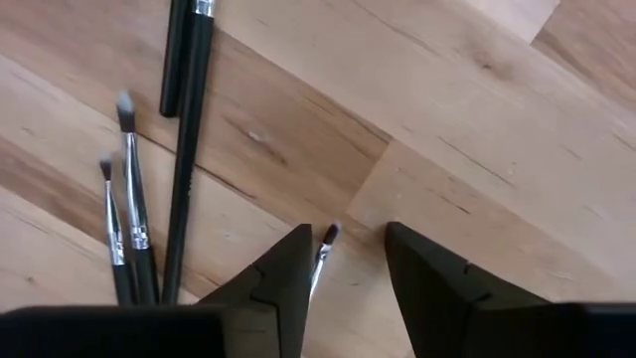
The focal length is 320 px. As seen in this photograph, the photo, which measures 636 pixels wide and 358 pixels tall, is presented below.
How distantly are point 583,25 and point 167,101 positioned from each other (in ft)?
0.40

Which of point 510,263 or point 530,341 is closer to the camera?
point 530,341

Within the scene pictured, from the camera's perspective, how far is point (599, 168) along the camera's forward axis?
0.10 metres

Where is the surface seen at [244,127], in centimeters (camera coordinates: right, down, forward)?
(-2.4, -1.6, 10.0)

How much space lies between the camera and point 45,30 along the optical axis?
0.10m

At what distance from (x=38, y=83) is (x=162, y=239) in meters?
0.06

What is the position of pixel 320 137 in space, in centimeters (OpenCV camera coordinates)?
(-0.1, -1.3, 10.0)

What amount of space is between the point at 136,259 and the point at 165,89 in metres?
0.06

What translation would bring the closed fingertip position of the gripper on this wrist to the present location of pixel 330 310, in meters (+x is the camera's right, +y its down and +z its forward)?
(-0.008, 0.028, 0.005)

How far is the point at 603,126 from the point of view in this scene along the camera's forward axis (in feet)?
0.31

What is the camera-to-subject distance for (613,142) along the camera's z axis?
0.10 metres

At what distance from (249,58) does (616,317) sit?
0.10m

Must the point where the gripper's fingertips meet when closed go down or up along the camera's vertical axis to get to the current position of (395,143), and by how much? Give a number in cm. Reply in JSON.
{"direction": "up", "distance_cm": 2.9}

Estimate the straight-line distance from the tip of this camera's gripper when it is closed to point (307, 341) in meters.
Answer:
0.04

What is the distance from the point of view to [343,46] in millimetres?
93

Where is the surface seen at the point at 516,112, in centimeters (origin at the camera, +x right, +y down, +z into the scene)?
(5.8, -2.0, 9.5)

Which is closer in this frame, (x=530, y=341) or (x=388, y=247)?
(x=530, y=341)

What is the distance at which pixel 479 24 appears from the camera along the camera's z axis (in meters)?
0.09

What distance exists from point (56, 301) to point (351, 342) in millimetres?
111

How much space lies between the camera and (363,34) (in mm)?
92

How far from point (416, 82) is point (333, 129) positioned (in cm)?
2.8

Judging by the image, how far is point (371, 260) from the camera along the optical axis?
10.9 cm

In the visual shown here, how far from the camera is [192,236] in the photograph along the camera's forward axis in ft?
0.36

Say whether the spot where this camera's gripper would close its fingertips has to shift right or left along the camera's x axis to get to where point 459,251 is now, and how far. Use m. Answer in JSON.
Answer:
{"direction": "right", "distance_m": 0.035}
